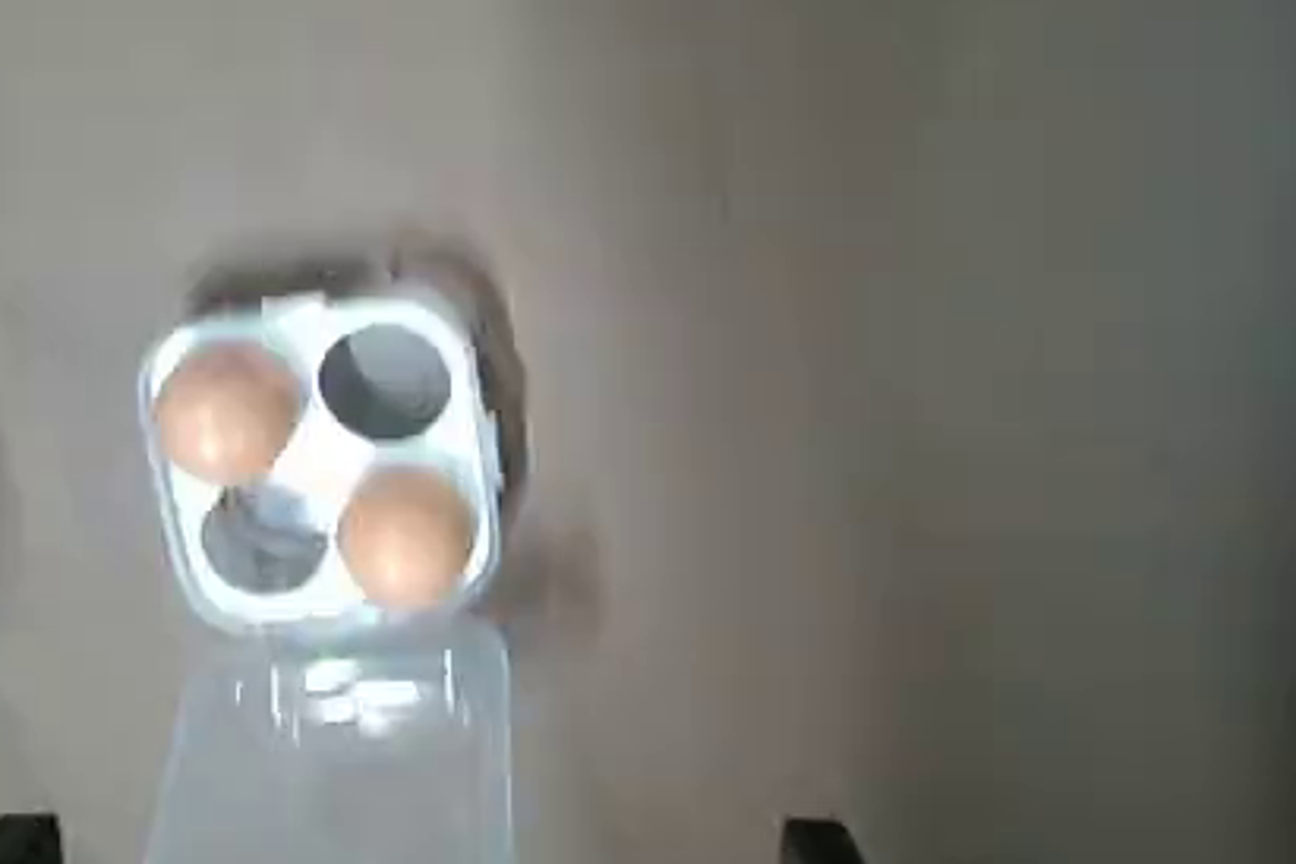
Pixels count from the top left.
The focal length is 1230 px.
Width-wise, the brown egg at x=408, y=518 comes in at 4.2 cm.
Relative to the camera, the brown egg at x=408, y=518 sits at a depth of 37.4 cm.
